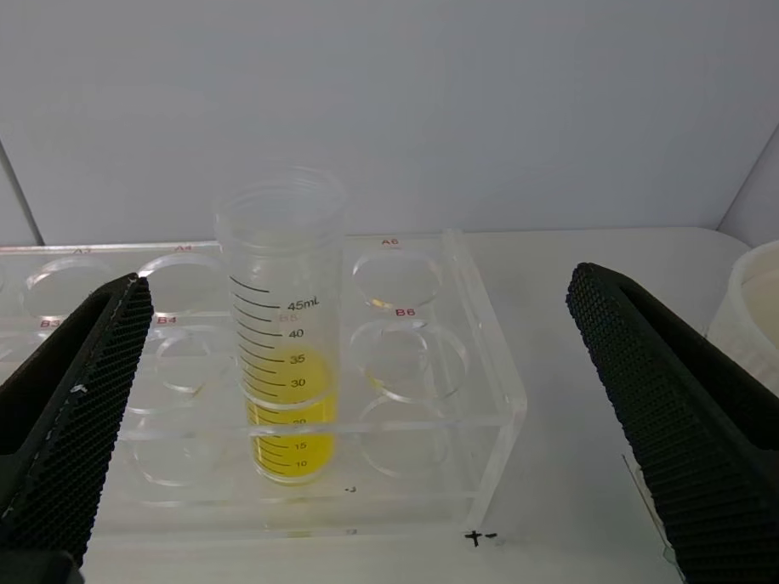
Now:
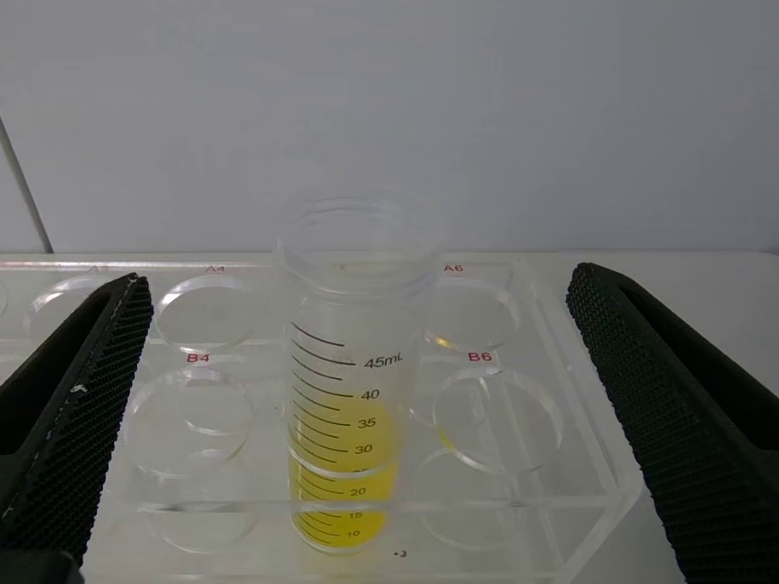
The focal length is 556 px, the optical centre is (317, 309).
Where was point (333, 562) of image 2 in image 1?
[290, 491]
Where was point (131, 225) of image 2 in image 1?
[113, 212]
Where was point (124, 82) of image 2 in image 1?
[102, 82]
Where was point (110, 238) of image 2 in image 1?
[95, 224]
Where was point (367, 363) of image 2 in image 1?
[290, 306]
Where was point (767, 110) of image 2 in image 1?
[677, 96]
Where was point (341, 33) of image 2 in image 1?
[293, 35]
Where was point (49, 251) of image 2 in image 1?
[40, 241]
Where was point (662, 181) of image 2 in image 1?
[591, 161]
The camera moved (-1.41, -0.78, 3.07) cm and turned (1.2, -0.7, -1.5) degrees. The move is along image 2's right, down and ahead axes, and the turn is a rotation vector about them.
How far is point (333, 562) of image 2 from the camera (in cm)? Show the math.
Same point in image 1: (290, 491)
Lens distortion: small
Without the rotation = (290, 491) rotated by (-1.2, 0.7, 1.5) degrees = (292, 503)
Disparity in y = 503 - 562 = -59 px
Pixels from centre = 503 - 309 = 194 px
Depth = (focal length * move down - pixels from centre * move ahead) / disparity = (556 * (-0.78) - 194 * 3.07) / (-59) = (-433.68 - 595.58) / (-59) = -1029.26 / (-59) = 17.4 cm
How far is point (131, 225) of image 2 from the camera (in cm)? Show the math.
Same point in image 1: (113, 212)
Lens distortion: small
Without the rotation = (113, 212) rotated by (-1.2, 0.7, 1.5) degrees = (124, 219)
Disparity in x = 124 - 131 = -7 px, too small to triangulate
Depth by eye: about 28.3 cm
